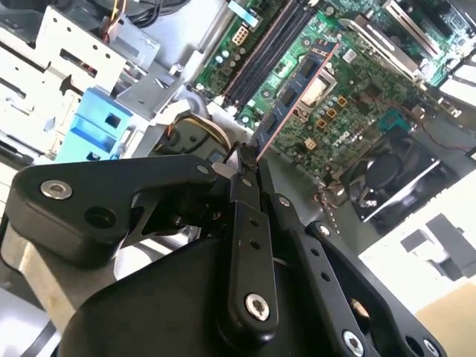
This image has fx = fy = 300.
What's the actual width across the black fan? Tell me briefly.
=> 9.0 centimetres, roughly.
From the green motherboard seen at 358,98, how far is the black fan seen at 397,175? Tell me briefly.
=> ~12.6 centimetres
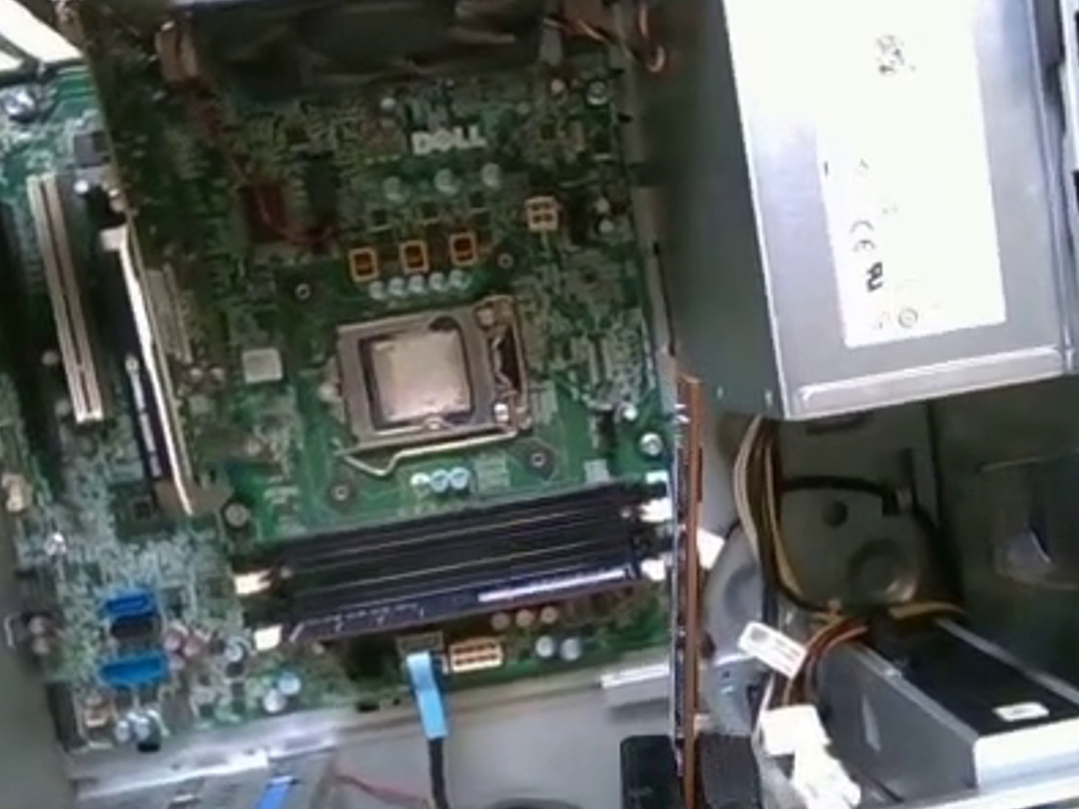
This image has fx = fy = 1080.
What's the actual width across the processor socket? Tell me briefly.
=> 6.6 centimetres, roughly.
